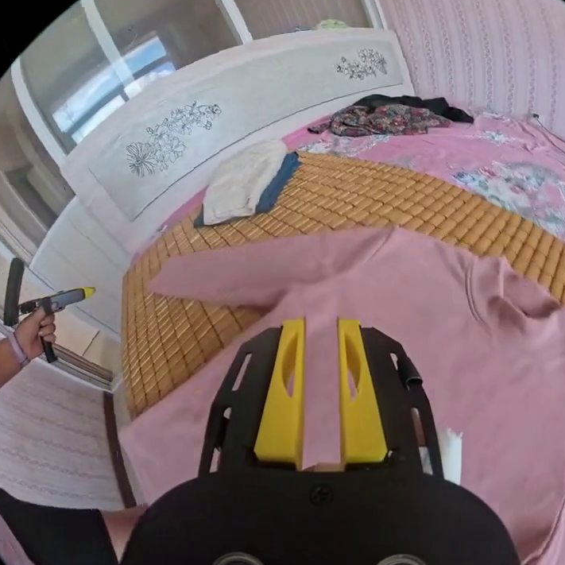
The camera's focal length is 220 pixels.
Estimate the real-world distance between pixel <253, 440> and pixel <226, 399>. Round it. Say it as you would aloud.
two centimetres
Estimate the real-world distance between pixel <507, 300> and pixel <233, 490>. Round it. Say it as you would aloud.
thirty-two centimetres
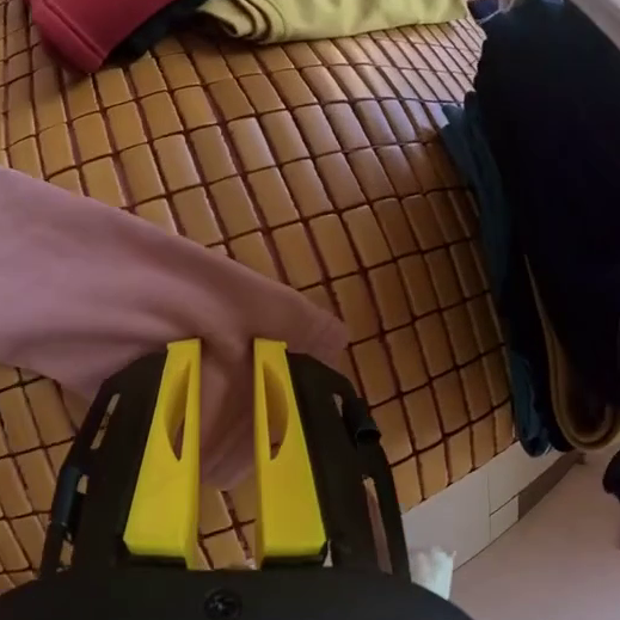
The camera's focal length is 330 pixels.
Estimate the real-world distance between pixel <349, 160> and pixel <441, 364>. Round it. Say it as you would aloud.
fourteen centimetres
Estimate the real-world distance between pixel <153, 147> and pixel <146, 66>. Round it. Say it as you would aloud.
seven centimetres
